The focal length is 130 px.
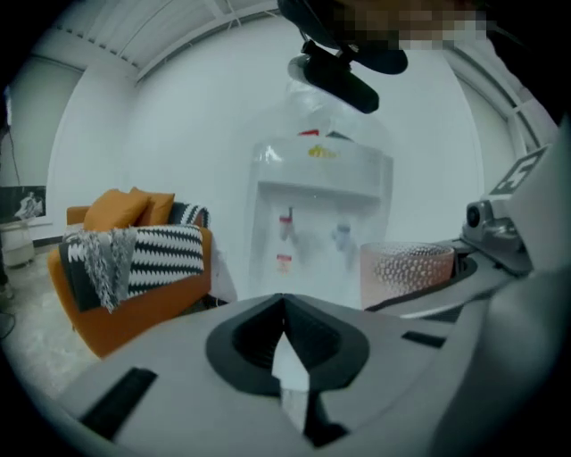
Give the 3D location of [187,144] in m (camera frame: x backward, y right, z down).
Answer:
(-0.638, -0.590, -0.516)

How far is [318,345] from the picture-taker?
2.41 inches

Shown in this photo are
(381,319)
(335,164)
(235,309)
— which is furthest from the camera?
(335,164)

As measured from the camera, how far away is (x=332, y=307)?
3.09 inches

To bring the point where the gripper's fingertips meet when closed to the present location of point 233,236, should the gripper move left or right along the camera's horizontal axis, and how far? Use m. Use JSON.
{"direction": "left", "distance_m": 0.259}

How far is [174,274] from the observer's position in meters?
0.396

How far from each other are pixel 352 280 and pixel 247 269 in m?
0.251

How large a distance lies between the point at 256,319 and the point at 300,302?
3.4 cm

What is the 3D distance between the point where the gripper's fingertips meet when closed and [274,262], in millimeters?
208

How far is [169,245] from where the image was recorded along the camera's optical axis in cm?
39.9

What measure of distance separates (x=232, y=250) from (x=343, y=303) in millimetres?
543

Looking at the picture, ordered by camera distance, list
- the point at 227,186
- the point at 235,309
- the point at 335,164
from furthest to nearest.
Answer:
the point at 227,186 > the point at 335,164 > the point at 235,309

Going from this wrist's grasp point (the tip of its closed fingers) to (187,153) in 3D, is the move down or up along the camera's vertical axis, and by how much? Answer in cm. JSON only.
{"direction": "up", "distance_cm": 50.1}

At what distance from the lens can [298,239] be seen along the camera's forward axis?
11.85 inches

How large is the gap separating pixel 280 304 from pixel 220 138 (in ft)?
2.594

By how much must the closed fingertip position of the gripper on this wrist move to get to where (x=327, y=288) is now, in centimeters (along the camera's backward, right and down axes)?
(-19.3, 9.8, 9.4)

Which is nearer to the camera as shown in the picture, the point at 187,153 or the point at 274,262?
the point at 274,262

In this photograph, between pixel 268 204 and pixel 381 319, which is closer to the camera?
pixel 381 319

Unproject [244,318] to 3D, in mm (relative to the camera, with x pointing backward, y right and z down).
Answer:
(-66, -23, 51)

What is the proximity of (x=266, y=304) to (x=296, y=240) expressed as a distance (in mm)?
221

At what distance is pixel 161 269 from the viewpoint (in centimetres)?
35.4

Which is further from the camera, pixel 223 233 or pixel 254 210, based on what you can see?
pixel 223 233

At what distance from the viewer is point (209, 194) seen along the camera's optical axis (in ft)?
2.099

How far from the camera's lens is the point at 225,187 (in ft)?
2.020

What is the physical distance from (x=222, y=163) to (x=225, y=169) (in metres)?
0.035

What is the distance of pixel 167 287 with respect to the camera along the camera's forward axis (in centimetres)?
37.0

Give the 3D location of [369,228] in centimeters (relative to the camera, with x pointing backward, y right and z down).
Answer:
(-29.0, 20.5, -0.1)
